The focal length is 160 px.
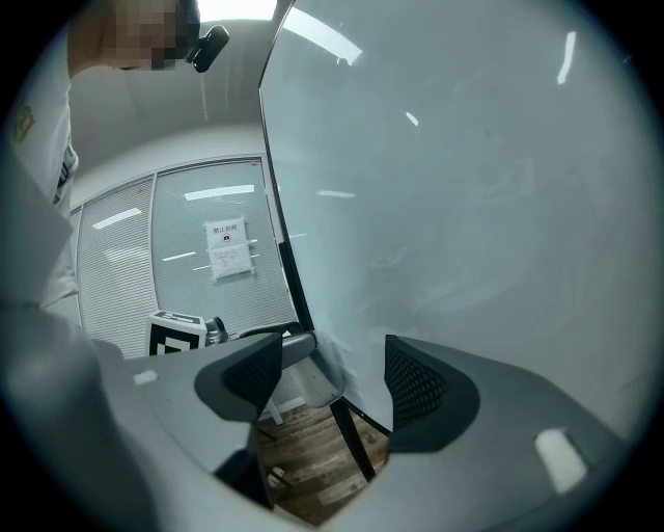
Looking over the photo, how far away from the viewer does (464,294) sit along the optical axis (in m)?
0.072

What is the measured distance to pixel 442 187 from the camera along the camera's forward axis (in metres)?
0.070

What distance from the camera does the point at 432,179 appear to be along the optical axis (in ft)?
0.242

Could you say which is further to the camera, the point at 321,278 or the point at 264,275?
the point at 264,275

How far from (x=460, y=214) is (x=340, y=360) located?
0.742ft

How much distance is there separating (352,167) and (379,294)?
11.1 cm

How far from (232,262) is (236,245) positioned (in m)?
0.137

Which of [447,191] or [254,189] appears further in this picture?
[254,189]

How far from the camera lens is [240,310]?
3.578 feet

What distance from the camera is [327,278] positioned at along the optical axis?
0.647ft

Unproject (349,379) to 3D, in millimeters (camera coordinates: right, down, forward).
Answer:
(26, 176, 205)

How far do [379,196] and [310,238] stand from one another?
123 millimetres

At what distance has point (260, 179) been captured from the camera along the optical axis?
1322 millimetres

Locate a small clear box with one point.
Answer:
(311, 378)

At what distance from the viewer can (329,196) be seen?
157 millimetres

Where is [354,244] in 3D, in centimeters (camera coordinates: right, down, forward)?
(2.0, -1.7, 14.2)

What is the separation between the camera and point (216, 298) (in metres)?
1.027

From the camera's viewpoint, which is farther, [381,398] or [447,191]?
[381,398]
